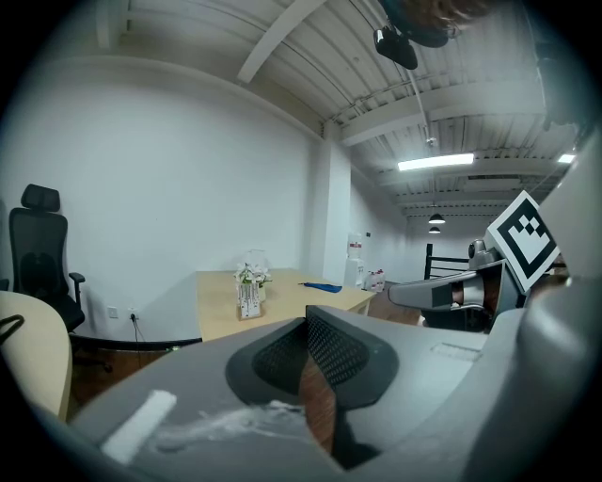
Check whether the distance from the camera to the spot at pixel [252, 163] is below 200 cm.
Yes.
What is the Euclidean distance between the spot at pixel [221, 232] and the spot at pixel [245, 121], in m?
Best guess: 1.159 m.
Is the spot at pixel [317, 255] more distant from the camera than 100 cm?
Yes.
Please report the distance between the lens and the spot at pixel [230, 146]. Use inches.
Roughly 43.8 in from the viewpoint.
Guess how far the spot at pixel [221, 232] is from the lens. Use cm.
I'd say 112.9 cm.
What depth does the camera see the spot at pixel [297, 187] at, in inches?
It's 65.8 in away.
